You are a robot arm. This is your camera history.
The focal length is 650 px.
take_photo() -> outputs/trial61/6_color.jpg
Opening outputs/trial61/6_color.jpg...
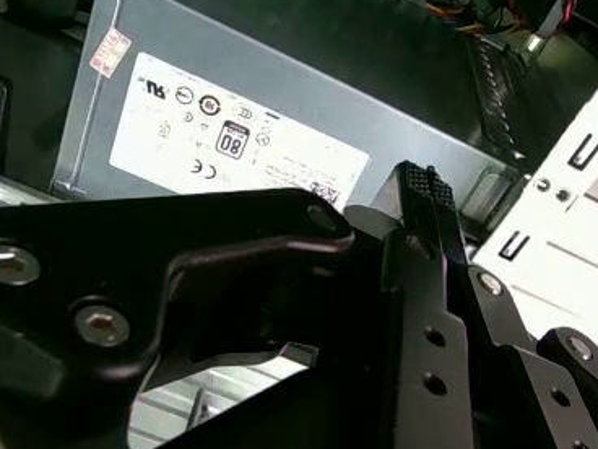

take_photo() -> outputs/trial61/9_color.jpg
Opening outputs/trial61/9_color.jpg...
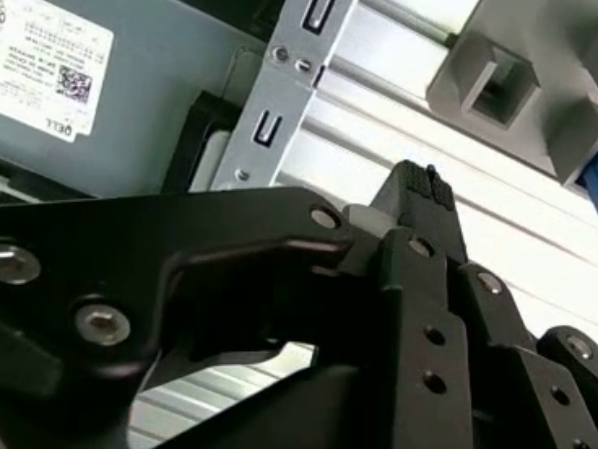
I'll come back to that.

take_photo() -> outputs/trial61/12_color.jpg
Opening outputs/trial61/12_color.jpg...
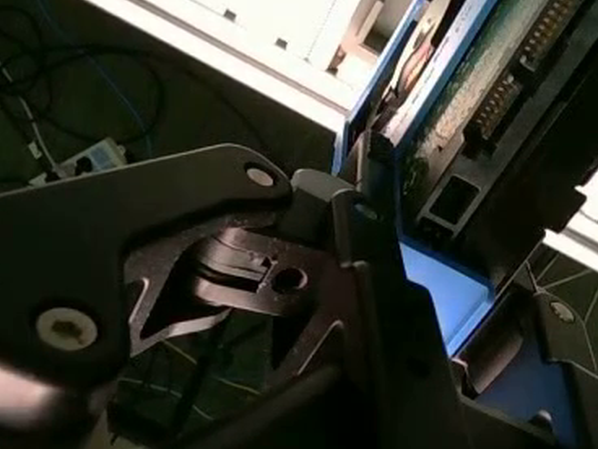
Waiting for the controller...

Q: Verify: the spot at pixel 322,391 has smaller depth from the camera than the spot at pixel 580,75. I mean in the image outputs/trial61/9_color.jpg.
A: yes
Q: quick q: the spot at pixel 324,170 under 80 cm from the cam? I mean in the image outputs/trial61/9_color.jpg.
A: yes
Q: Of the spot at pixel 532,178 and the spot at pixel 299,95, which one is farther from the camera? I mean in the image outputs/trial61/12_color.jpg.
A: spot at pixel 299,95
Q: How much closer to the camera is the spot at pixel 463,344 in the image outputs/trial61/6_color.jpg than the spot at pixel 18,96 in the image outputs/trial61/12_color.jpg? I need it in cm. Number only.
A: 134.7
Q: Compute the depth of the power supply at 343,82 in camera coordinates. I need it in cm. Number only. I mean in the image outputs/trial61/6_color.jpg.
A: 19.9
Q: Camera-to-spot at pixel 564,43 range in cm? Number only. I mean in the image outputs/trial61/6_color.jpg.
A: 24.8
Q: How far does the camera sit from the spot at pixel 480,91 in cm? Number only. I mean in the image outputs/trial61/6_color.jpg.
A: 25.1
